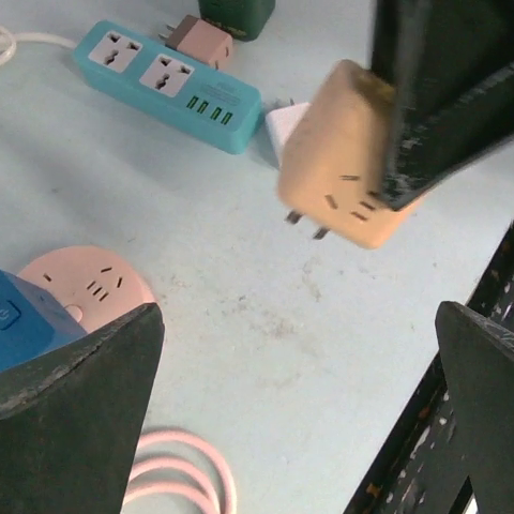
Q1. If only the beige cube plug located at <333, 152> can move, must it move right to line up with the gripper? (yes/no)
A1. no

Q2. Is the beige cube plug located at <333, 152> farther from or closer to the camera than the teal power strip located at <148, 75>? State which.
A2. closer

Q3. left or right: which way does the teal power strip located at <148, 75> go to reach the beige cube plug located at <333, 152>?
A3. right

